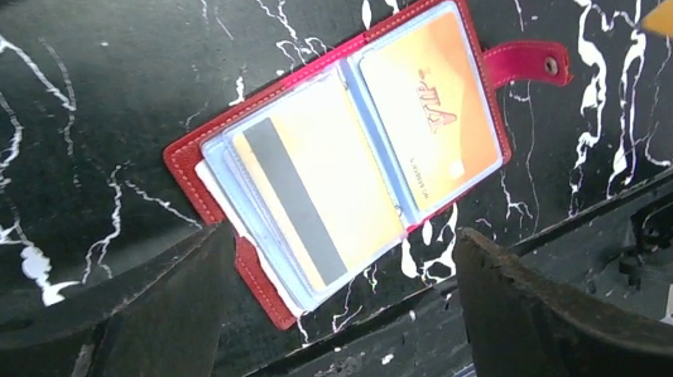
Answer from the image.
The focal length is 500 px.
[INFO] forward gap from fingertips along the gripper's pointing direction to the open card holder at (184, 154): 2.0 in.
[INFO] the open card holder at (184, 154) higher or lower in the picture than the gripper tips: Higher.
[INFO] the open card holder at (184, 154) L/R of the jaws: Left.
